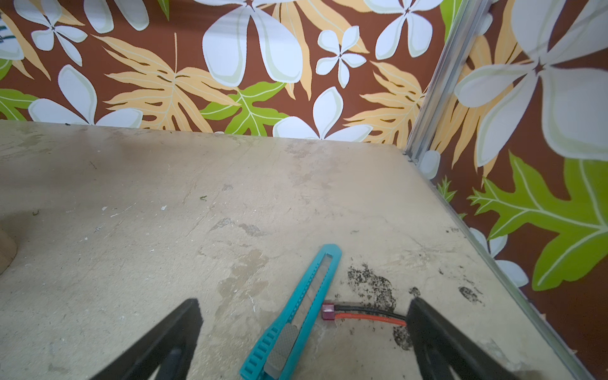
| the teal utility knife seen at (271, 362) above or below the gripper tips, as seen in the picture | below |
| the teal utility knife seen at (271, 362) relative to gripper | 2 cm to the left; 9 cm down; 2 cm forward |
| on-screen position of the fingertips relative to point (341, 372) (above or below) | above |
